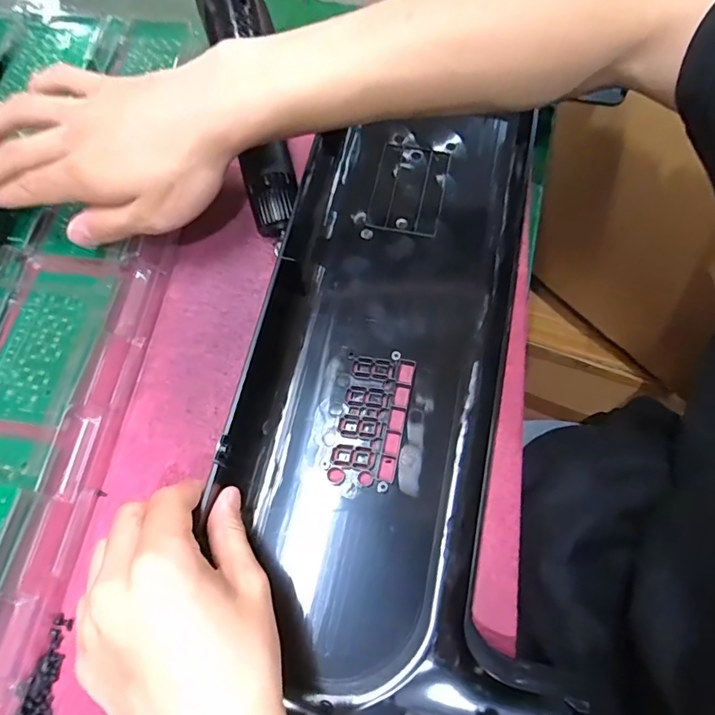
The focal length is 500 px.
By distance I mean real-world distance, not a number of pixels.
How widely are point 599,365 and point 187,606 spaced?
1.844 feet

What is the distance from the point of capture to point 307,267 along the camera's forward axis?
1.146ft

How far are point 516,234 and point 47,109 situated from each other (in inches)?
11.67

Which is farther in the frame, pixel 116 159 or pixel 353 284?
pixel 353 284

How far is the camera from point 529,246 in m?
0.36

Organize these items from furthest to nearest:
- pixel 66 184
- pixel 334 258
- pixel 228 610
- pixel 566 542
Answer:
pixel 566 542 > pixel 334 258 > pixel 66 184 > pixel 228 610

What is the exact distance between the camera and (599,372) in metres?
0.61

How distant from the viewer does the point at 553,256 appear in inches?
22.78

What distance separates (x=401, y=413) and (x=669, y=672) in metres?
0.21

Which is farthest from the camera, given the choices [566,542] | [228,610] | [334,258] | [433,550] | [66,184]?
[566,542]

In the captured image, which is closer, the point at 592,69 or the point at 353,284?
the point at 592,69

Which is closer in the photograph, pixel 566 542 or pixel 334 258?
pixel 334 258

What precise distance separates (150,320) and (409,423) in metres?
0.18

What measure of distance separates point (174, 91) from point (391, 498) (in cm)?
25.0

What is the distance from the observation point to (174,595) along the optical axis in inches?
7.31

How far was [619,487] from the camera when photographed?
400 millimetres

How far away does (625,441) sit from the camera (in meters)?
0.44

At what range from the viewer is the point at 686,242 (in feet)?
1.57

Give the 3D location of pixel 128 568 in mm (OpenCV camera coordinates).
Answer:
(-88, 82, 187)

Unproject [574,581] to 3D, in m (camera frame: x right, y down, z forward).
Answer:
(0.174, 0.179, 0.376)

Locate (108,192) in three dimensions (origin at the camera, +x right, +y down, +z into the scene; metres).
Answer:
(-0.138, -0.089, 0.296)

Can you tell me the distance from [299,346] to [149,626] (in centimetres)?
18.5

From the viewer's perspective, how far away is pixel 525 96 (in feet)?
0.96
